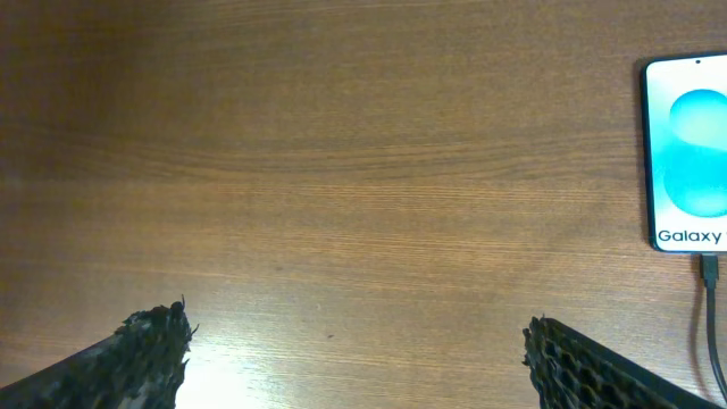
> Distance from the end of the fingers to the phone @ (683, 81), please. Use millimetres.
around 358 mm
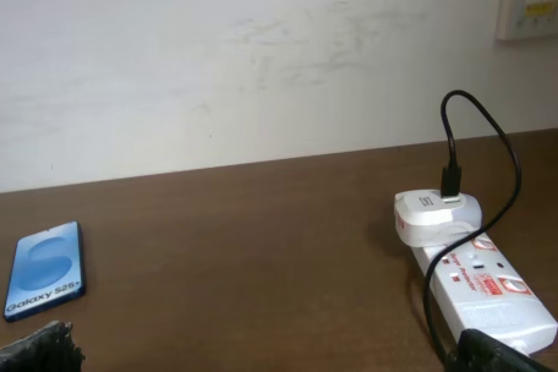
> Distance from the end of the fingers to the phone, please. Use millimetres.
around 396 mm
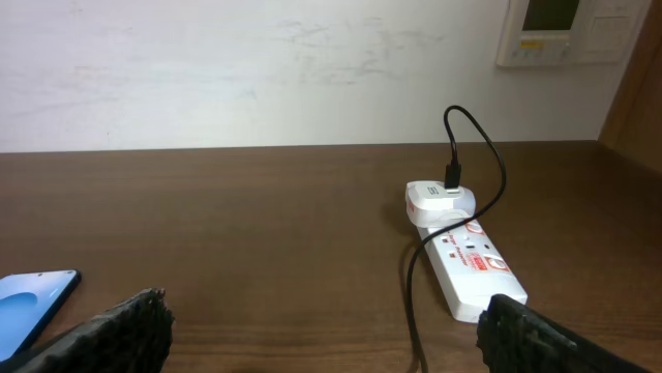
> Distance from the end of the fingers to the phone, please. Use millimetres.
around 349 mm
